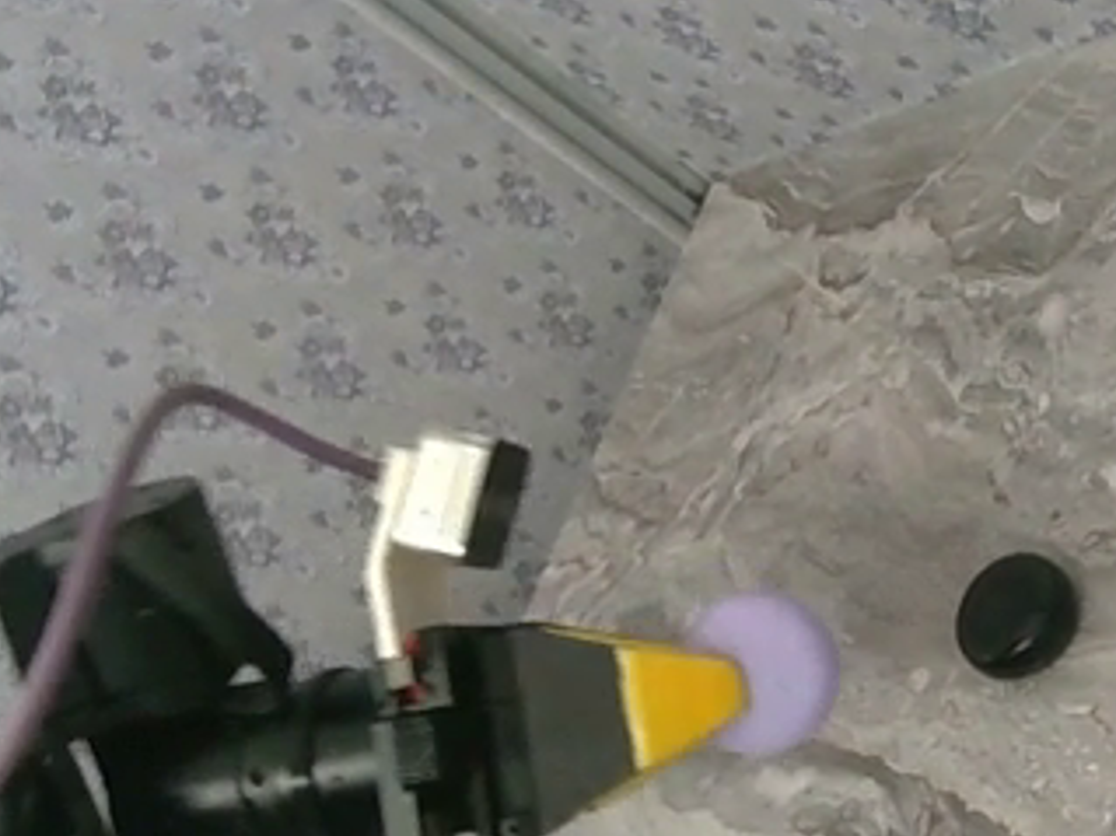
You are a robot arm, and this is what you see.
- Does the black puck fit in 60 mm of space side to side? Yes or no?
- Yes
